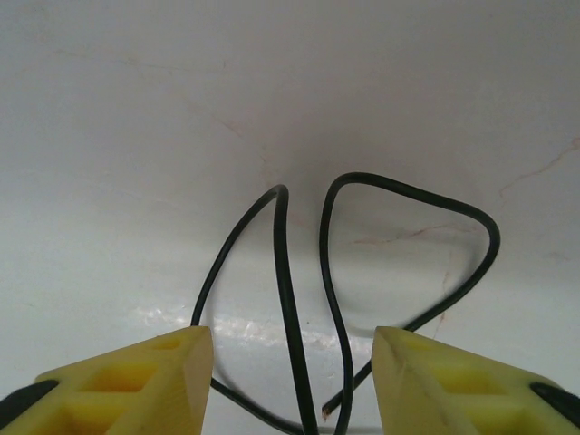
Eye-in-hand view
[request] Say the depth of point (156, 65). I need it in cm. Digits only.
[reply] 12.9
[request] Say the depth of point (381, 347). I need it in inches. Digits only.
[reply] 3.4
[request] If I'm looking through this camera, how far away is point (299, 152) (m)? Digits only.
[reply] 0.129
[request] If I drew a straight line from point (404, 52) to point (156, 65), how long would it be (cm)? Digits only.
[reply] 8.8
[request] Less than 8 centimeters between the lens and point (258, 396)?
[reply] Nope
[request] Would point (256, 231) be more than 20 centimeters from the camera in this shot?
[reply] Nope
